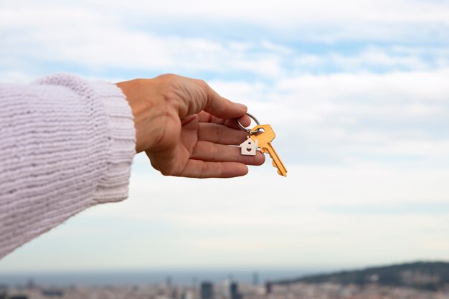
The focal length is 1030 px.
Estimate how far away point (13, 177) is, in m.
0.723
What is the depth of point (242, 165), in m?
1.032
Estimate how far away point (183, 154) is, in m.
0.993
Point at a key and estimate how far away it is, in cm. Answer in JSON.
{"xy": [267, 145], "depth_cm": 105.8}
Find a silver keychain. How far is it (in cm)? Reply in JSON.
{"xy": [249, 142], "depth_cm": 104.3}
